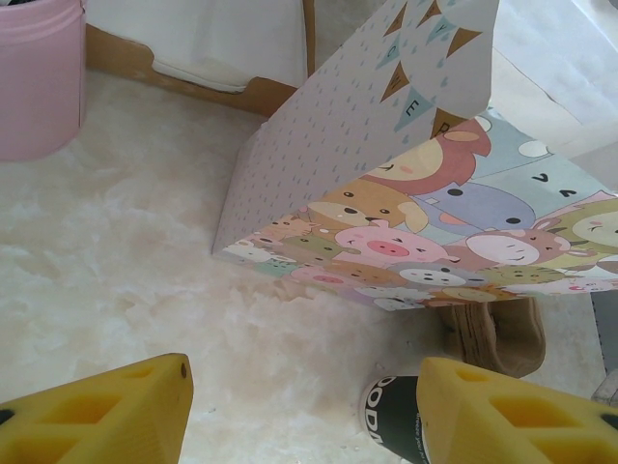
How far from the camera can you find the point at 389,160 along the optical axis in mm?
140

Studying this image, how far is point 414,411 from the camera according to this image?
302 mm

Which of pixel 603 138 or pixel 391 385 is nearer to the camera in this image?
pixel 603 138

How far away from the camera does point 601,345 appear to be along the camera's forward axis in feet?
2.23

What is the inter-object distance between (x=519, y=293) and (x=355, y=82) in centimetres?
19.9

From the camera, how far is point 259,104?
371 mm

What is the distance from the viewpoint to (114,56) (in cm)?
29.7

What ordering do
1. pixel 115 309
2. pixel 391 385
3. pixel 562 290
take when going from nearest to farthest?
pixel 562 290 → pixel 115 309 → pixel 391 385

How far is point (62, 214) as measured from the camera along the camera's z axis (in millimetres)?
283

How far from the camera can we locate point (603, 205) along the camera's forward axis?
0.14 meters

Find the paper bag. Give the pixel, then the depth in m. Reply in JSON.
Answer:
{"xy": [386, 193], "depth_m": 0.163}

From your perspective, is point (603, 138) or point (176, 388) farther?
point (603, 138)

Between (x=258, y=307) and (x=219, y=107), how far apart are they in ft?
0.64

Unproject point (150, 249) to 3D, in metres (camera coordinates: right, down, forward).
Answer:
(-0.124, 0.012, 0.309)

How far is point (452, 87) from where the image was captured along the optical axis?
0.398 feet

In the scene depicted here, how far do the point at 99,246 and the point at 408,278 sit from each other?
0.24 m

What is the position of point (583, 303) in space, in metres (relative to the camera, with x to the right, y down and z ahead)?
(0.475, 0.115, 0.635)

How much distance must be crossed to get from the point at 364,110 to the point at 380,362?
30.4 cm
